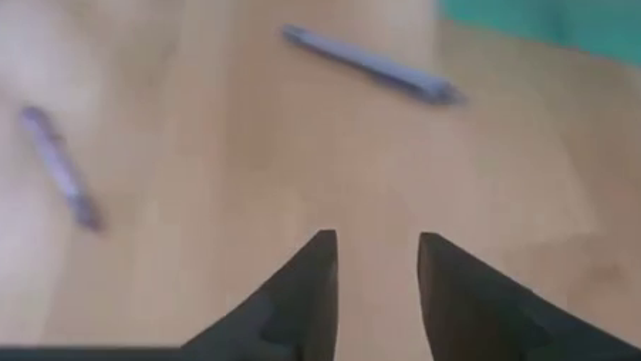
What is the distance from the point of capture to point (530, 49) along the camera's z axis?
0.907 feet

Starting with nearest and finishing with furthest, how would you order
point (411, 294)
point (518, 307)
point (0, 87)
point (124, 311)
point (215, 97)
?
point (518, 307)
point (411, 294)
point (124, 311)
point (215, 97)
point (0, 87)

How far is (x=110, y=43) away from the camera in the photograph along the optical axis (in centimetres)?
37.7

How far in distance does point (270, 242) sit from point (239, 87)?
0.400 ft

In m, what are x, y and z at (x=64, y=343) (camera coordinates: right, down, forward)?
(-0.130, 0.083, 0.239)

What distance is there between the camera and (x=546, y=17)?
0.875 ft

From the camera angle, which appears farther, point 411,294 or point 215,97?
point 215,97

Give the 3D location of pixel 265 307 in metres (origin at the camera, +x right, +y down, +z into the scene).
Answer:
(-0.008, 0.019, 0.069)

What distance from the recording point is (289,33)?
328mm

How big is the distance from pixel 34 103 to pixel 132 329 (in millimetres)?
217

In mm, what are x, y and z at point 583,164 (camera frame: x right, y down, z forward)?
(133, -8, 227)

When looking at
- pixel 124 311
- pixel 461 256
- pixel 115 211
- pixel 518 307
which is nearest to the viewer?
pixel 518 307

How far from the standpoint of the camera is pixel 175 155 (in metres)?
0.29

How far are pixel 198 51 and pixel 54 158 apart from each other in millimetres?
123

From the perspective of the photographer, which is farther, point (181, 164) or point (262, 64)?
point (262, 64)

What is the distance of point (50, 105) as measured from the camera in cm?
35.0

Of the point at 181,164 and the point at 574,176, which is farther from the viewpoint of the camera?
the point at 181,164

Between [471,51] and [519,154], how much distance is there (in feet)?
0.27

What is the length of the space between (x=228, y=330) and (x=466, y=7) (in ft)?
0.94

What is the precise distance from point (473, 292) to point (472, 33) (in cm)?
25.7

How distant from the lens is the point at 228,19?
36.0cm

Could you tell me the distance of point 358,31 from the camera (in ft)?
1.05

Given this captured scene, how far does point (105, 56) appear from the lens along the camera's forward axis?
1.207 feet
